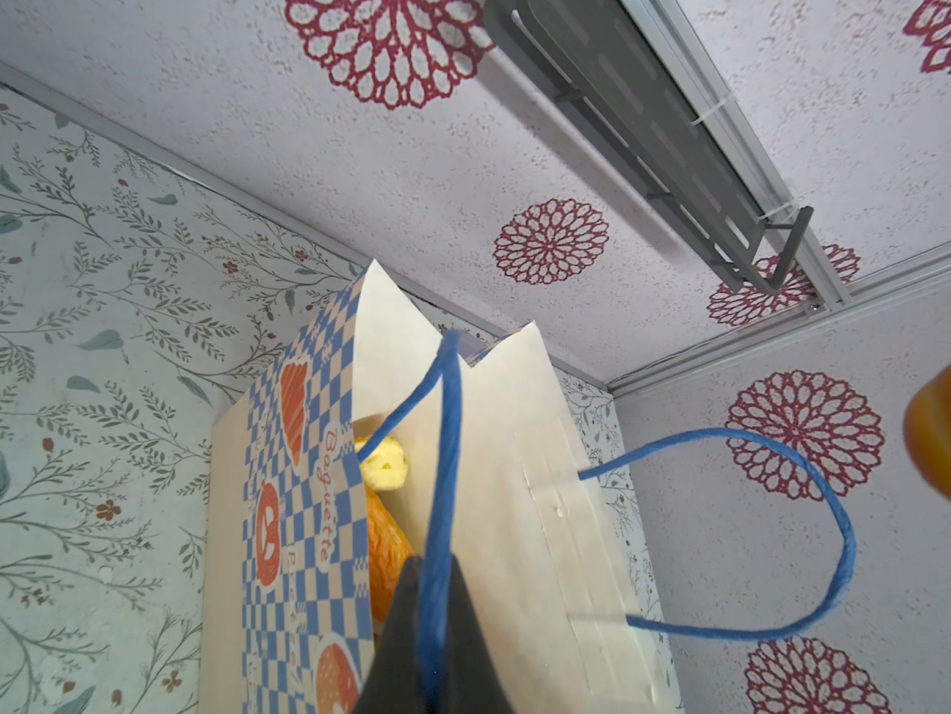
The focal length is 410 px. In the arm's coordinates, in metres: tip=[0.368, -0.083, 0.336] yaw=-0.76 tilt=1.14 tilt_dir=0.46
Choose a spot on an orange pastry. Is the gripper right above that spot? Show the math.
Orange pastry: pixel (389, 544)
Spot straight below the gripper: (169, 610)
Gap right in the image ≈ 0.107 m
Gap up in the image ≈ 0.037 m
Image right, in the arm's axes = (cos(yaw), sin(yaw)) = (cos(-0.76), sin(-0.76)) = (0.725, -0.689)
Image up, in the arm's axes = (-sin(yaw), cos(yaw)) = (0.689, 0.725)
Move = gap right × image right + gap up × image up = 0.107 × (0.725, -0.689) + 0.037 × (0.689, 0.725) = (0.103, -0.047) m
Goal = tip + move = (0.368, -0.083) + (0.103, -0.047) = (0.471, -0.130) m
Distance to move = √(0.103² + (-0.047)²) = 0.113 m
Lined up (within 0.02 m)? 0.113 ≥ 0.02, so no
